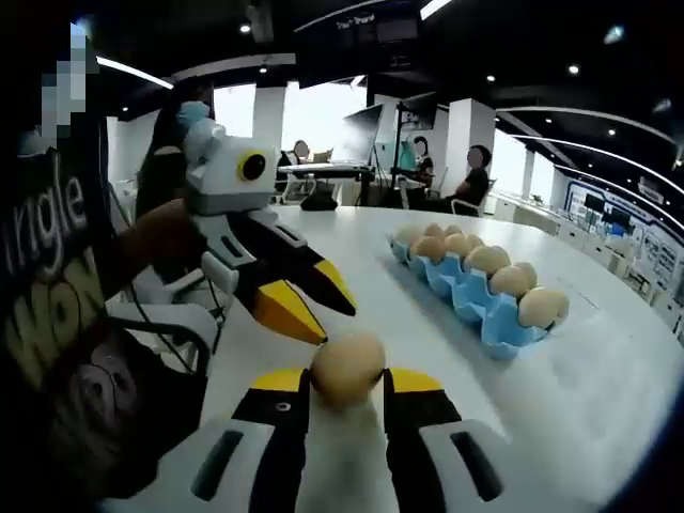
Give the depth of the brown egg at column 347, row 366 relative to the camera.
115 millimetres.
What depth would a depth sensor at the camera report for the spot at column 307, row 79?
751 millimetres.
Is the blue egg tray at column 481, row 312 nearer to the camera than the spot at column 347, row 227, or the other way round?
The blue egg tray at column 481, row 312.
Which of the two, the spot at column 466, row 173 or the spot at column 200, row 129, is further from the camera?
The spot at column 466, row 173.
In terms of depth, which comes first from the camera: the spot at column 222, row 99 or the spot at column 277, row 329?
The spot at column 277, row 329.
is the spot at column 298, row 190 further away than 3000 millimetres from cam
No.
